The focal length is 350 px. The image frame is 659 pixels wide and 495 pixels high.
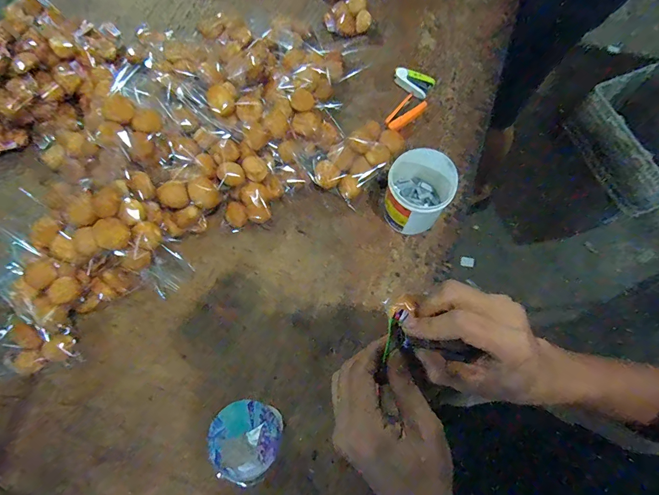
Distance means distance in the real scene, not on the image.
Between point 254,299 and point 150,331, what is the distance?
0.640 ft

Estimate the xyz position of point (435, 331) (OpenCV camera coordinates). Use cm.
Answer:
(8.0, 6.3, 26.2)

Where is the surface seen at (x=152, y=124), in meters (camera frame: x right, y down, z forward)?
(-0.336, -0.232, 0.666)

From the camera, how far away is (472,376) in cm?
28.1

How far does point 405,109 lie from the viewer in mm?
754

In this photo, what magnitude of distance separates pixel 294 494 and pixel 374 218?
19.38 inches

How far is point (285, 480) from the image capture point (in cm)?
56.1

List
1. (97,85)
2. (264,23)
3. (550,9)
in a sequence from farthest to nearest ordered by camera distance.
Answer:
(264,23)
(97,85)
(550,9)

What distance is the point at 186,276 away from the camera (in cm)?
66.5

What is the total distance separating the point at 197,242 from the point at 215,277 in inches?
3.22

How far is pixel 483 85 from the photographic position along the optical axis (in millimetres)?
764

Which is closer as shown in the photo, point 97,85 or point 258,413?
point 258,413

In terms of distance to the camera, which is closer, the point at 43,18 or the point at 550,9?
the point at 550,9

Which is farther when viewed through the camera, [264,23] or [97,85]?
[264,23]

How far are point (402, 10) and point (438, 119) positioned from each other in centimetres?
30.8

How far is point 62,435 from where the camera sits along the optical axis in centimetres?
59.6

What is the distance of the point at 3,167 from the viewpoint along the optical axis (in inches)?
31.14

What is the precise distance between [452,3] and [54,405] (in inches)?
46.48

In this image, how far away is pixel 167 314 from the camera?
64.8cm

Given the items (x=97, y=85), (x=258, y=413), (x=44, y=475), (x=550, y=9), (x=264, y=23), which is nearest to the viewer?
(x=258, y=413)

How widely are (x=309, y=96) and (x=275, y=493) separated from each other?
70.7 cm

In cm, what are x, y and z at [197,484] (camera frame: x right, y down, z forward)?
(-21.6, 38.7, 57.0)

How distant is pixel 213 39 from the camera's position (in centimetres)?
78.2
